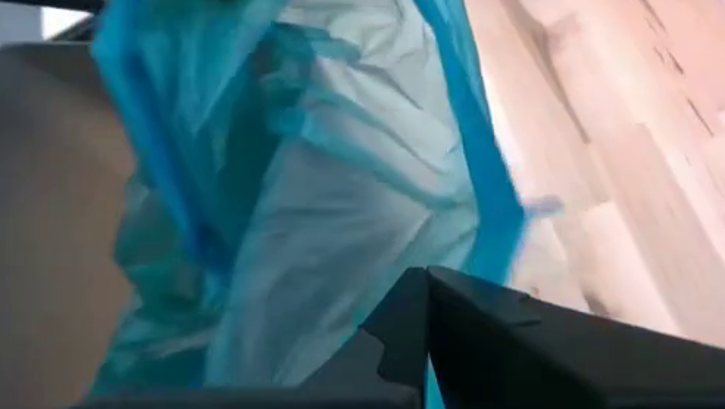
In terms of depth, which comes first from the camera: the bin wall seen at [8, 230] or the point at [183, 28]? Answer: point at [183, 28]
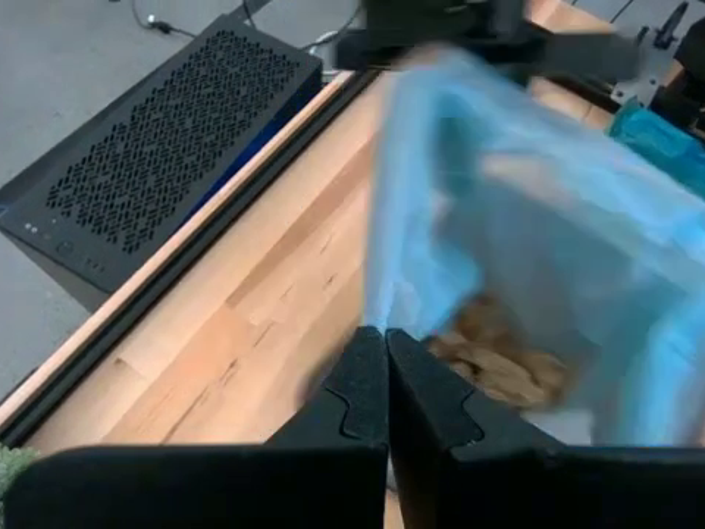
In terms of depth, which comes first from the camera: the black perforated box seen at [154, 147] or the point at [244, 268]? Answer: point at [244, 268]
